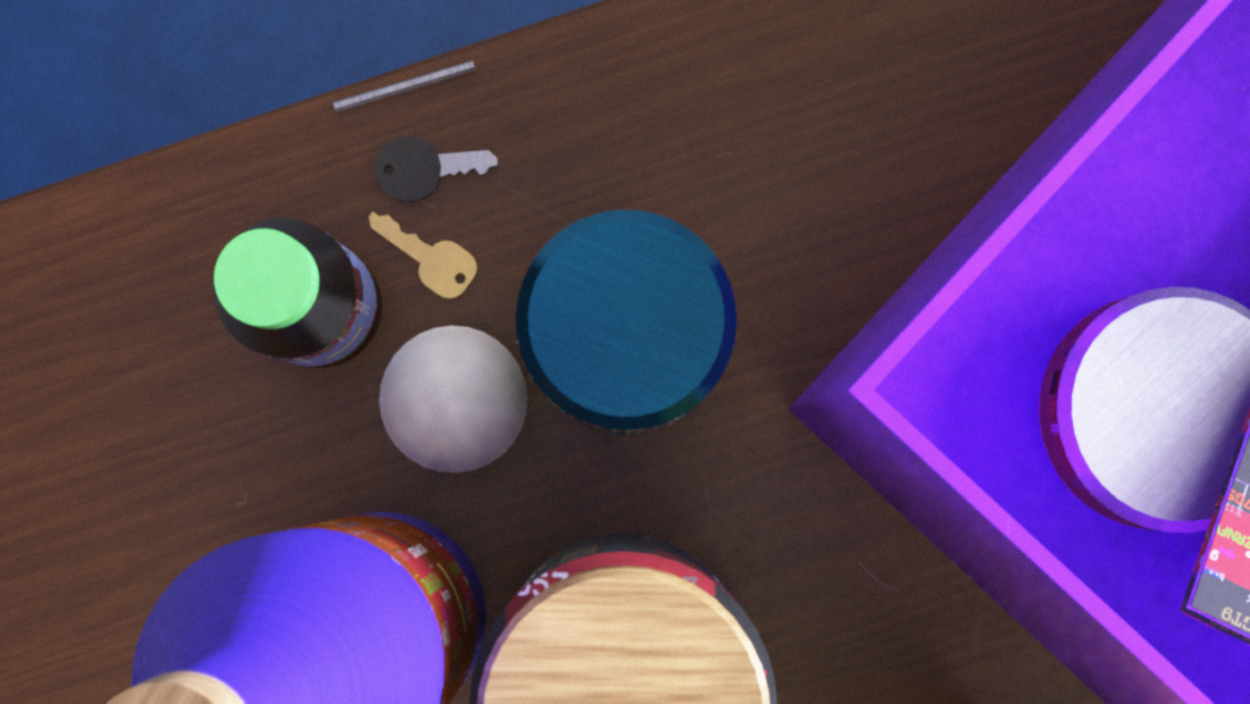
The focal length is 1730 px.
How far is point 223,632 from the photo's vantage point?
39.4 cm

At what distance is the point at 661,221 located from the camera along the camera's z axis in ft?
1.685

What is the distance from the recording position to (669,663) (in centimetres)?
47.2

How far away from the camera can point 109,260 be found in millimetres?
633

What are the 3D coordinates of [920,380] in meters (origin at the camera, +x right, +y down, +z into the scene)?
(0.108, 0.010, 0.628)

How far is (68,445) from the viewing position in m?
0.629

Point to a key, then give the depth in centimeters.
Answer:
[430,258], 63.0 centimeters

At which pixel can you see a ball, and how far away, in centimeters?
[453, 399], 57.9 centimeters

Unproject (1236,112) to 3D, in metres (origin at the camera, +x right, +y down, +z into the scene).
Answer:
(0.225, -0.088, 0.634)

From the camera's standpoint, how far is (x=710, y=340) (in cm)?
50.9

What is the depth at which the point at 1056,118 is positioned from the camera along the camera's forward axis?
63.6cm

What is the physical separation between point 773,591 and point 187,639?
275 millimetres

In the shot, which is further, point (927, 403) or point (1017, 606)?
point (927, 403)

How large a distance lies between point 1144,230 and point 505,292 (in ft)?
0.770

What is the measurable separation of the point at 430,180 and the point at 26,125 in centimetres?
95.1

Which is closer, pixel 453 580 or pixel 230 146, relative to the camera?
pixel 453 580

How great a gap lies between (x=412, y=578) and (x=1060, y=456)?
0.249m

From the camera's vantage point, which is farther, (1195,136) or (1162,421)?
(1195,136)

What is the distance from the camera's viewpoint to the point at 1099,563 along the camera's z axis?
2.047 ft
